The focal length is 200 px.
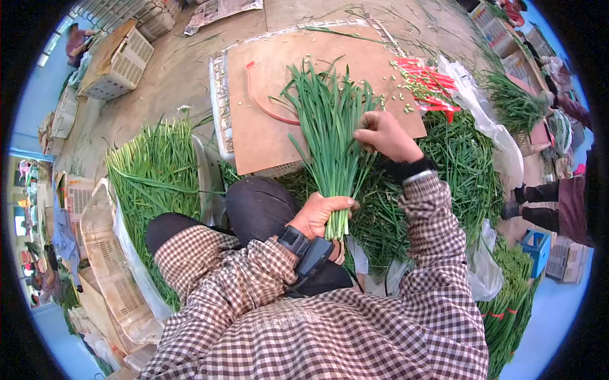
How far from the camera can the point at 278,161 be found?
0.41 m

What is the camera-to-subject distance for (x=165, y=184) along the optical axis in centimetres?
44.6

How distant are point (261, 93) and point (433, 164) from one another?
555 millimetres

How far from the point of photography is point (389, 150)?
28.2 centimetres

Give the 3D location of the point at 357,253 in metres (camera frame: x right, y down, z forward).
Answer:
(0.213, 0.232, 0.718)

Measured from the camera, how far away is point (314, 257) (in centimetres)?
30.0

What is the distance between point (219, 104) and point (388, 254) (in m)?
0.76

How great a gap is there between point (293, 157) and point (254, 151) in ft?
0.29

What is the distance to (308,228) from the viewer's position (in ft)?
1.07

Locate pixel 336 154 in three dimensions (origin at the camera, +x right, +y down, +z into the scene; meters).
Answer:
(0.062, -0.076, 0.359)

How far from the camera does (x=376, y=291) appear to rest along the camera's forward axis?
72.4 centimetres

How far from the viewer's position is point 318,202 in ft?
1.11

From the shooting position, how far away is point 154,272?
44.3cm

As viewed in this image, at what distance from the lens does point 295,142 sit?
40.0cm

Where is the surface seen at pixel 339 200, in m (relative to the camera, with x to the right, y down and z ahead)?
(0.062, 0.009, 0.332)

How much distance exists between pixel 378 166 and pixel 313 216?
390mm

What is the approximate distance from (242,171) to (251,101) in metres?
0.17
